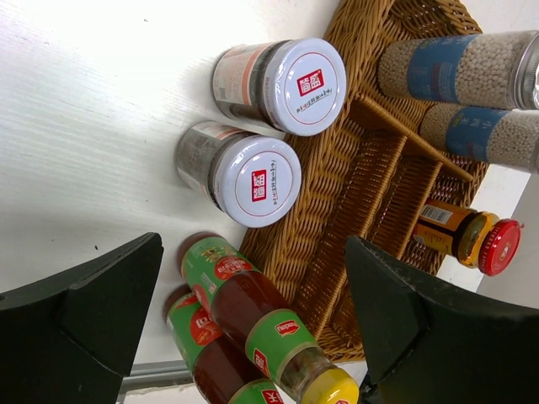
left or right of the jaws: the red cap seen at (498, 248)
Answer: Right
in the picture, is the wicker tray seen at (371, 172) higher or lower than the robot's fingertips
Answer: Higher
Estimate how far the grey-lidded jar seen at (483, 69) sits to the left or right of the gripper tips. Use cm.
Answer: Right: 18.1 centimetres
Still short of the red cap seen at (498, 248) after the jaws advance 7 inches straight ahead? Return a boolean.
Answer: False
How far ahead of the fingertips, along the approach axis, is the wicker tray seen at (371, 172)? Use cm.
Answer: 17.1 centimetres
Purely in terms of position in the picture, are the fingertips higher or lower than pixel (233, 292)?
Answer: Higher
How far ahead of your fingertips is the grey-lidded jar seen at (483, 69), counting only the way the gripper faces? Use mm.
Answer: 169 millimetres
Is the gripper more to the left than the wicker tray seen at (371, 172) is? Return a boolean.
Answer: True
